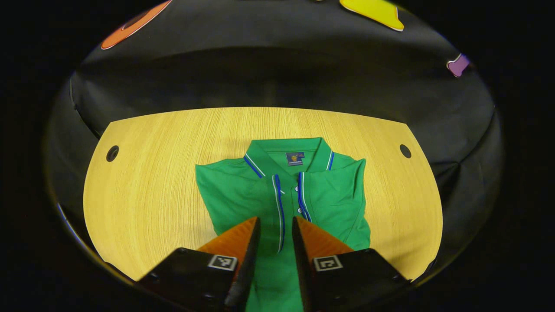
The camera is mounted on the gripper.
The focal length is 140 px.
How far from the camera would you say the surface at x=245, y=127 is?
27.1 centimeters
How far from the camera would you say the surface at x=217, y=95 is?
24.1 centimeters
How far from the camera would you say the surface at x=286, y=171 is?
22.6 centimeters
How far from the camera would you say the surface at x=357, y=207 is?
19.4 centimeters
